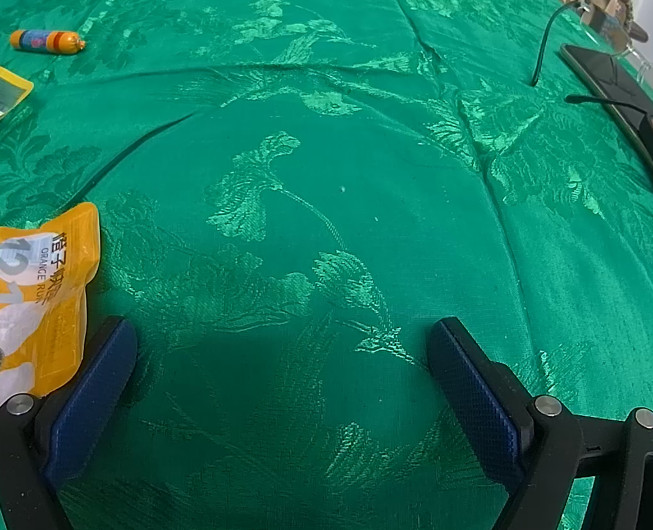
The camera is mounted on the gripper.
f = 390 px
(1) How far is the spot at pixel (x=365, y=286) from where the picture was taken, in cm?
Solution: 13.1
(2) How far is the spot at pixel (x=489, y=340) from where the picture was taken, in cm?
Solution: 12.5
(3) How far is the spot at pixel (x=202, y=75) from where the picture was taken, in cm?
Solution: 18.5
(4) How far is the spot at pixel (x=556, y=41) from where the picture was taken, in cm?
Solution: 25.8
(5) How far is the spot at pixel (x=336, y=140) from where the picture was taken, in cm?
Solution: 16.5
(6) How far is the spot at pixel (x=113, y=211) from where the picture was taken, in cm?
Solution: 13.7
